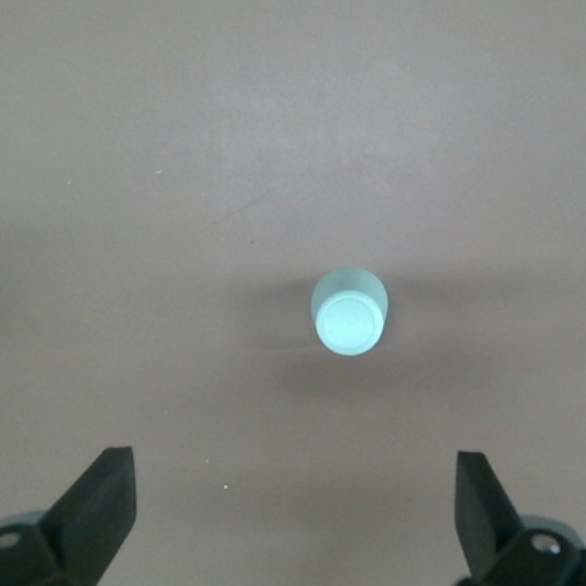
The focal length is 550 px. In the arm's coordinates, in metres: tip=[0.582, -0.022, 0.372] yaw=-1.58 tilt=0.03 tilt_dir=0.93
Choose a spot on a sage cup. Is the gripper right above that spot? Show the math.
Sage cup: at (350, 310)
Spot straight below the gripper: (329, 303)
Offset right in the picture ≈ 0.017 m
Offset up in the picture ≈ -0.006 m
Picture right, in the arm's axes = (cos(yaw), sin(yaw)) = (cos(-1.58), sin(-1.58)) = (-0.009, -1.000)
Picture up, in the arm's axes = (-sin(yaw), cos(yaw)) = (1.000, -0.009)
Move = offset right × picture right + offset up × picture up = 0.017 × (-0.009, -1.000) + (-0.006) × (1.000, -0.009) = (-0.006, -0.017) m
New position = tip + move = (0.582, -0.022) + (-0.006, -0.017) = (0.576, -0.039) m
Length of the move = √((-0.006)² + (-0.017)²) = 0.018 m
Lined up (within 0.02 m)? 0.018 < 0.02, so yes
